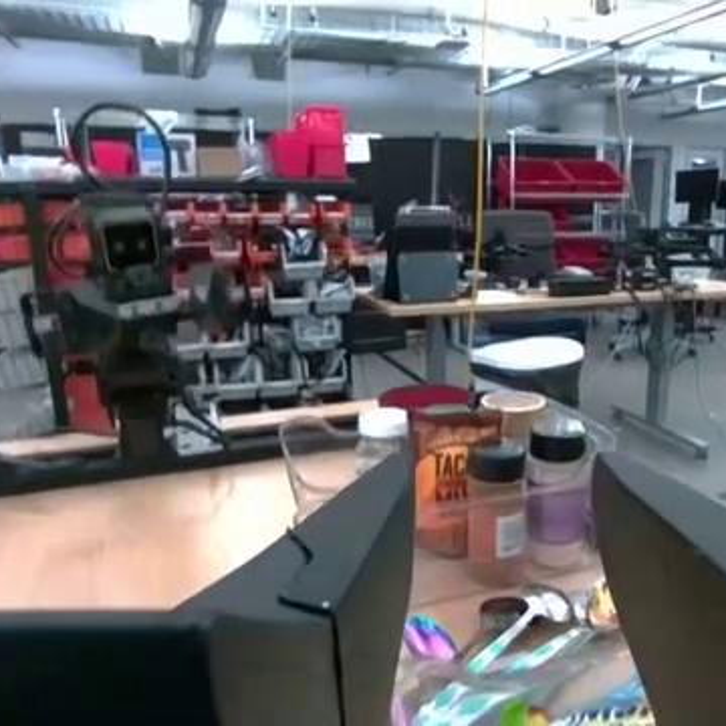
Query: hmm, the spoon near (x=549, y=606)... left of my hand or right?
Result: right
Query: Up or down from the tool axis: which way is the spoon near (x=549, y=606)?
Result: down
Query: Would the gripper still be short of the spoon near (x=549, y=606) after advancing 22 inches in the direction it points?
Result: no
